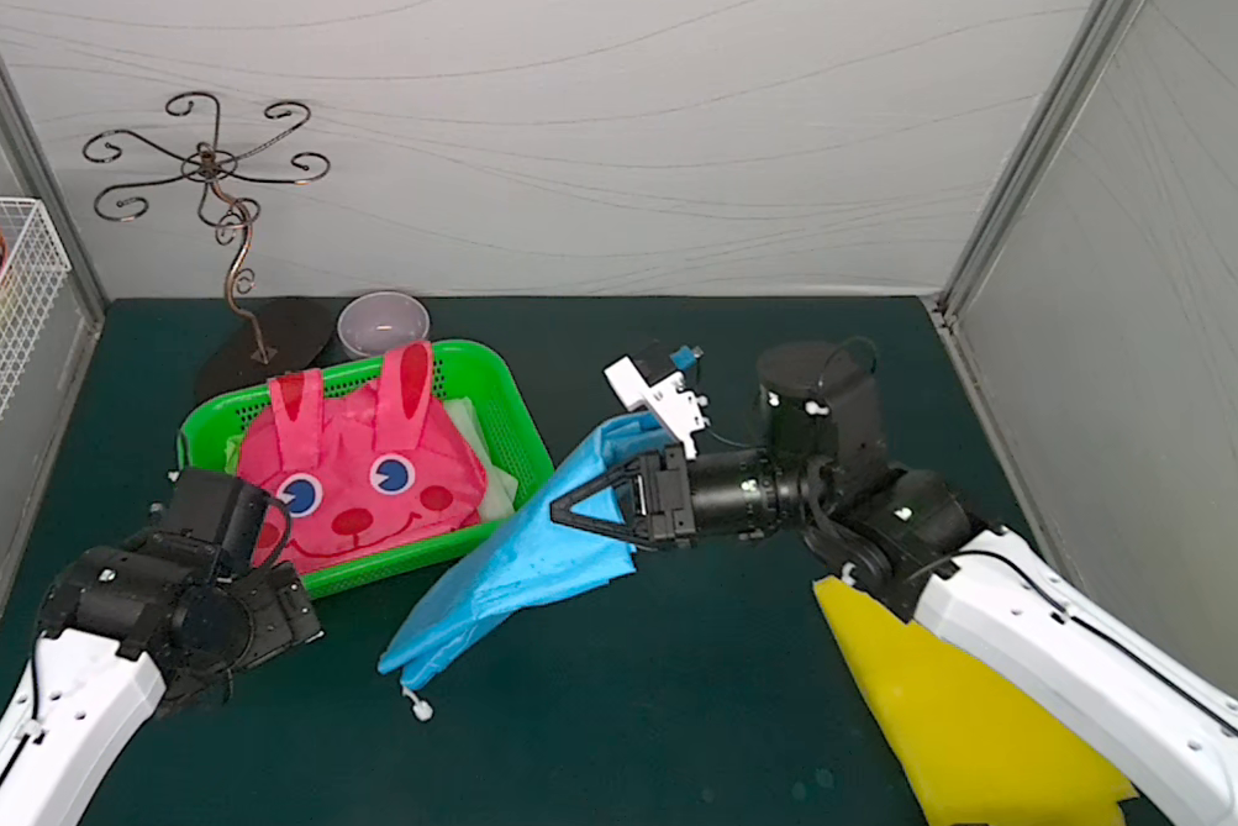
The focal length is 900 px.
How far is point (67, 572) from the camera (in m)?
0.539
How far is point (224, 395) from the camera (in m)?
1.000
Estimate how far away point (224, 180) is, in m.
0.920
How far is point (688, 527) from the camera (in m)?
0.584
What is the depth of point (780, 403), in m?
0.567
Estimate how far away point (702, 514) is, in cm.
60.9
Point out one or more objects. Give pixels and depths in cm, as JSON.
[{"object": "brown metal jewelry stand", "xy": [215, 172], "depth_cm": 92.3}]
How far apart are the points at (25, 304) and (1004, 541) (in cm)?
74.1
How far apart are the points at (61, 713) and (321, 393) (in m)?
0.574
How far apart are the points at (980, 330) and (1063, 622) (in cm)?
85.6
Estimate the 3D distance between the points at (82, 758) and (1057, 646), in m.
0.517
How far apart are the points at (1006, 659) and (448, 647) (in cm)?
36.2
